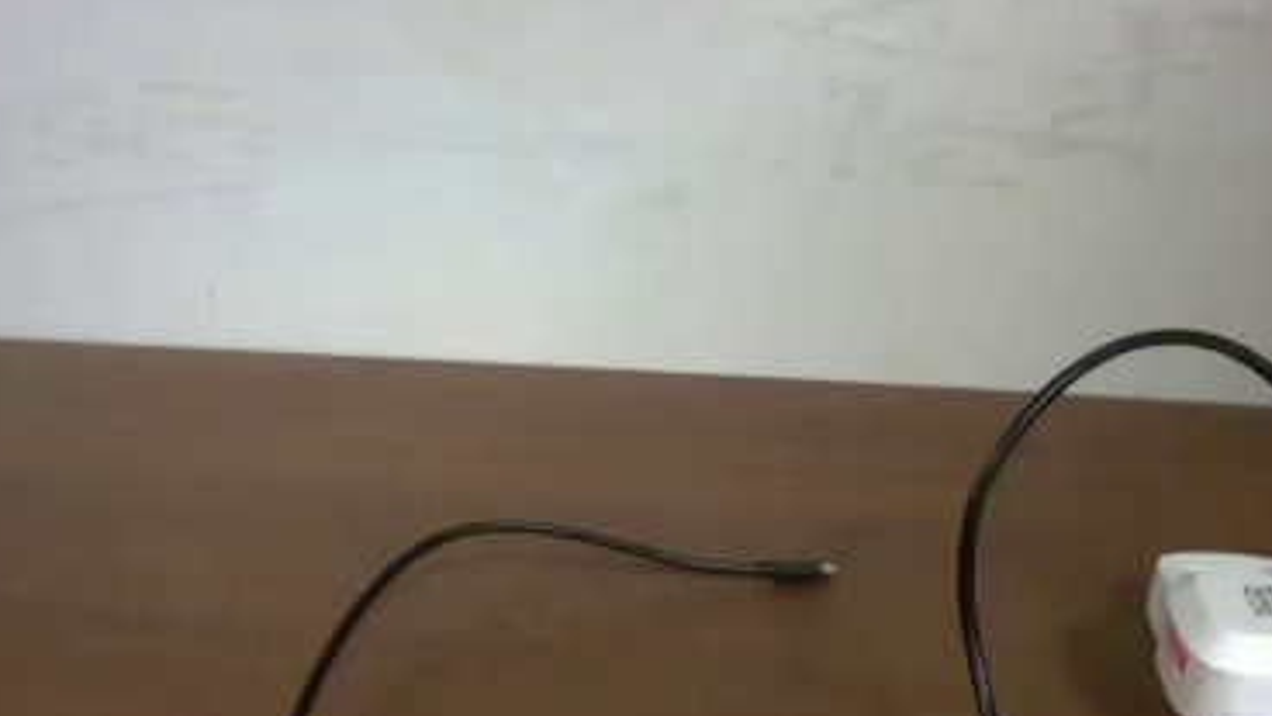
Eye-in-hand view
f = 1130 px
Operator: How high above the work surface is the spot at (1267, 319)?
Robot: around 48 millimeters
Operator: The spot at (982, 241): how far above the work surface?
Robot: around 82 millimeters
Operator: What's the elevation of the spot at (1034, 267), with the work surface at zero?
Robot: around 70 millimeters
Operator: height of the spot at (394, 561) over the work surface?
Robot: around 0 millimeters
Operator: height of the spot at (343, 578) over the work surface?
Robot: around 0 millimeters
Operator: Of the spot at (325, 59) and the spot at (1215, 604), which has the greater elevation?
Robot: the spot at (325, 59)
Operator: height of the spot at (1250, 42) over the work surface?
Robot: around 184 millimeters
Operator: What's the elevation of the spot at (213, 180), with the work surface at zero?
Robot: around 99 millimeters
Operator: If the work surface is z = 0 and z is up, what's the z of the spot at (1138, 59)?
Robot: around 174 millimeters
